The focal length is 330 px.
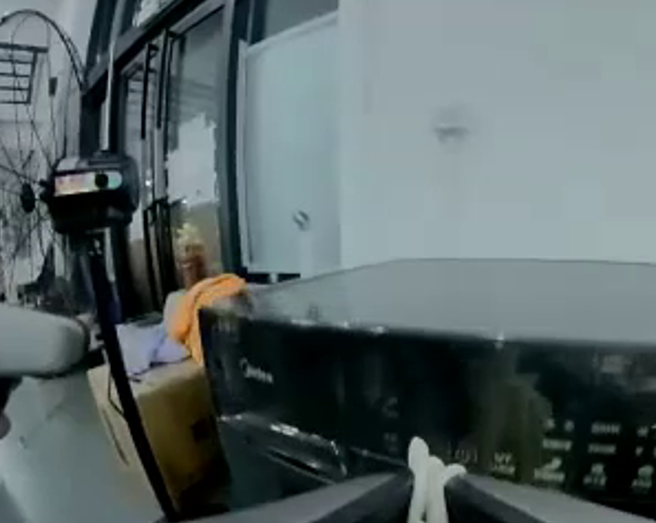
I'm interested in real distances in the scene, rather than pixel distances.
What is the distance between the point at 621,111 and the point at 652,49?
0.668ft

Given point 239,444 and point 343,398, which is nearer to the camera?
point 343,398

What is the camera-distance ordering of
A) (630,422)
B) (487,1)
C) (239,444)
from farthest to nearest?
(487,1) → (239,444) → (630,422)

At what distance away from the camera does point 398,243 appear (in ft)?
3.34

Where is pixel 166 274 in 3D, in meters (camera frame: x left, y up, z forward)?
(1.175, -0.075, 2.469)

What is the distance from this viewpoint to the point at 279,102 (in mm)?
1745

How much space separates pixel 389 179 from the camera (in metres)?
1.02

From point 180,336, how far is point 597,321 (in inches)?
56.40

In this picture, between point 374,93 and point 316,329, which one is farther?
point 374,93

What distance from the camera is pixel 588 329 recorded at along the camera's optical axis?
0.14m

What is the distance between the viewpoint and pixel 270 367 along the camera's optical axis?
27.8cm

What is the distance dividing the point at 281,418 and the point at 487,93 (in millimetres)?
933

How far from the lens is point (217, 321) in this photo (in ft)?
1.08

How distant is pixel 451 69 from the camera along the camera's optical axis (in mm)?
869

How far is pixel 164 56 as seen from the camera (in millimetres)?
2296

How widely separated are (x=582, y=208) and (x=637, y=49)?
1.525 feet

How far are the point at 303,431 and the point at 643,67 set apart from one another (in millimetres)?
1063

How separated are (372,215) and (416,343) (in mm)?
898

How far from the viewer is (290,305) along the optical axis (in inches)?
11.81

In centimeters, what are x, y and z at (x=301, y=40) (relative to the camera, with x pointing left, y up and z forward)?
(18.5, 112.5, 164.1)

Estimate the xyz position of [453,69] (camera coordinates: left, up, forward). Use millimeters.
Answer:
(-326, 564, 865)

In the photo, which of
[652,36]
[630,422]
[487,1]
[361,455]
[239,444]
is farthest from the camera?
[487,1]

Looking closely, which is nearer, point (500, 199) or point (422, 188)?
point (500, 199)
